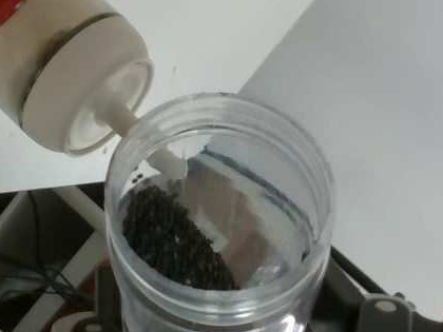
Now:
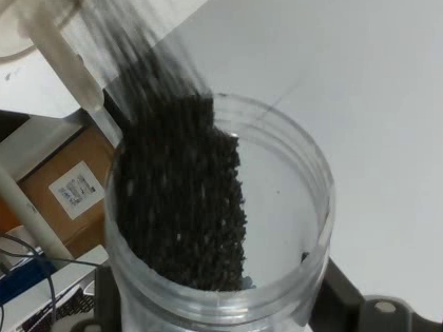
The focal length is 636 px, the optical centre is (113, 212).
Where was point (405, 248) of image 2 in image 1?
out of view
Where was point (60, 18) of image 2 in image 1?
[133, 100]
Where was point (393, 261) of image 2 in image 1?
out of view
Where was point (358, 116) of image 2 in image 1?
out of view
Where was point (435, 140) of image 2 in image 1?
out of view
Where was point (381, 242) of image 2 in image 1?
out of view
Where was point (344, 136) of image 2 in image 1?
out of view
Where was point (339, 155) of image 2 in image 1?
out of view
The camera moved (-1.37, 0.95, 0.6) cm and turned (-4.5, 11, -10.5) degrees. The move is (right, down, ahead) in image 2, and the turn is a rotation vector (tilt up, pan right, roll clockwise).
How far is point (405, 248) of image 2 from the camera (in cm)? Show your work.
In image 1: out of view, so can't triangulate
Estimated depth ≈ 109.5 cm
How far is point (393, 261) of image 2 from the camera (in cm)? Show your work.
In image 1: out of view, so can't triangulate
Estimated depth ≈ 111.0 cm
